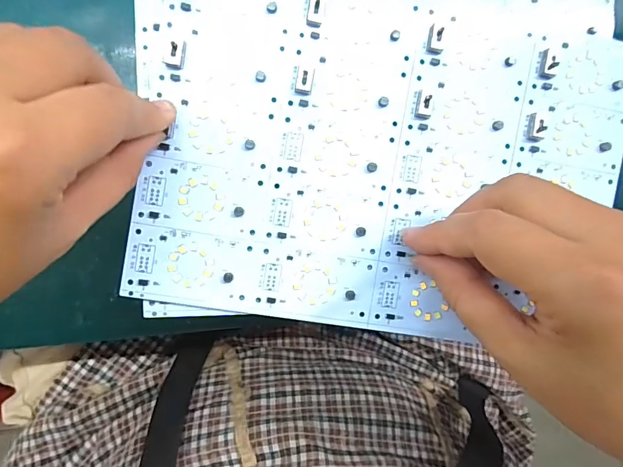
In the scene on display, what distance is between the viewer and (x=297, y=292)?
0.21m

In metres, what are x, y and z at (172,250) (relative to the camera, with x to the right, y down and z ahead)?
(-0.066, 0.008, 0.204)

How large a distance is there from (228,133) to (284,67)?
41 millimetres

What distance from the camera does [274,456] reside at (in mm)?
273

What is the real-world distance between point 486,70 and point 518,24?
0.095 feet

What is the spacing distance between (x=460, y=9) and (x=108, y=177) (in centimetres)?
18.0

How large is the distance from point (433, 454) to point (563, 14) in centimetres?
28.1

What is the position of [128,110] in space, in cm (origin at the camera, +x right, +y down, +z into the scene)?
(-6.4, -4.3, 15.2)

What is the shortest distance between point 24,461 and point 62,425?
0.04 metres

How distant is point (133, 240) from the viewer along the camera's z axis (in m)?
0.20

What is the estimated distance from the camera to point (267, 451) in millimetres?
274

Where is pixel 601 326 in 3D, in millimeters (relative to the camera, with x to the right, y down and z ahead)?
(90, 29, 131)

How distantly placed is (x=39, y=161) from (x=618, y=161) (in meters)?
0.26

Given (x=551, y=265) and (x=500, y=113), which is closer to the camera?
(x=551, y=265)

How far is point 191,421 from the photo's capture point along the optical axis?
290mm

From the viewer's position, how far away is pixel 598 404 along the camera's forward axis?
5.67 inches

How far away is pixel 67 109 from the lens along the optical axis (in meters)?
0.13

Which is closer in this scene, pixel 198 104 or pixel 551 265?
pixel 551 265

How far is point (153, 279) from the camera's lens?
204 mm

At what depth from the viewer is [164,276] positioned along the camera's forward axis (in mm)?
205
